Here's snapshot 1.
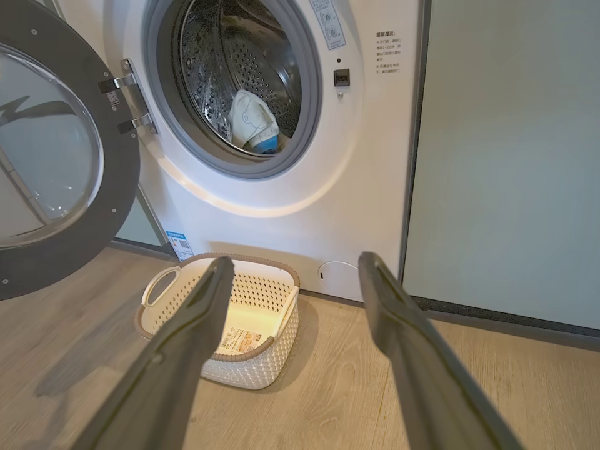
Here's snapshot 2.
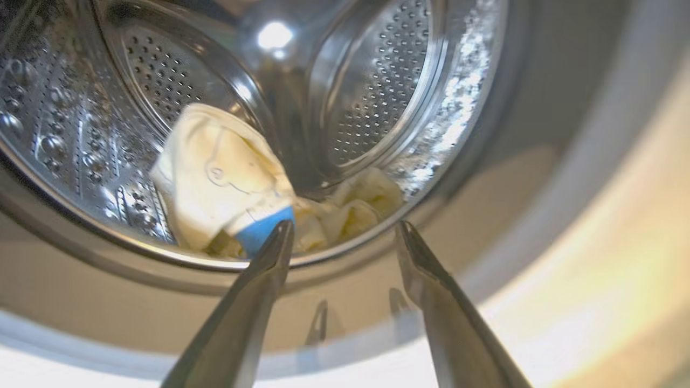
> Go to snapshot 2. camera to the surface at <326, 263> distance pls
About 189 mm.
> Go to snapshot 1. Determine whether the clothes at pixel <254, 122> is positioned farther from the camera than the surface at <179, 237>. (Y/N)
N.
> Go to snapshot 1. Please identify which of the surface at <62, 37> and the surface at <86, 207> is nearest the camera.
The surface at <62, 37>.
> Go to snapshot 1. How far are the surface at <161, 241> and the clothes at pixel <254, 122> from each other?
About 439 mm.
